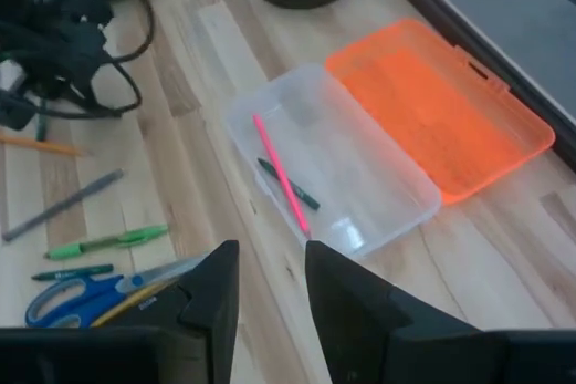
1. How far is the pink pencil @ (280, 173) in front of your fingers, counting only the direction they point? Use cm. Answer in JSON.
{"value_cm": 27.5}
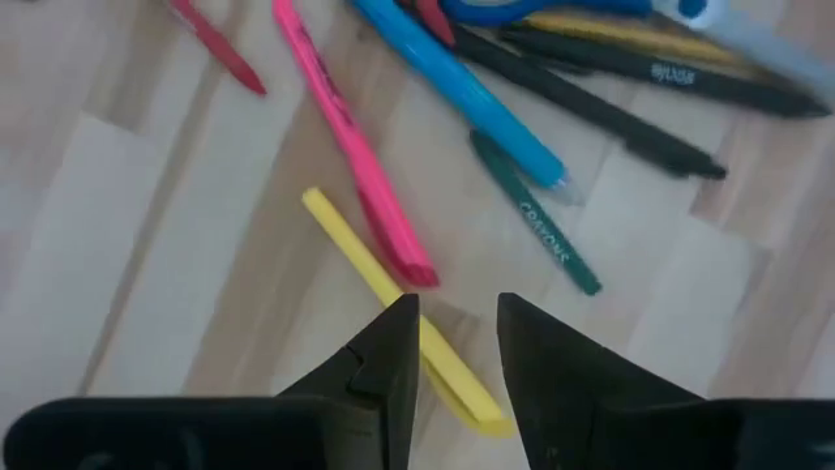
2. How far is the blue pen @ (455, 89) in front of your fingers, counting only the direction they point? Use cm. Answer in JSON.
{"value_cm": 8.8}
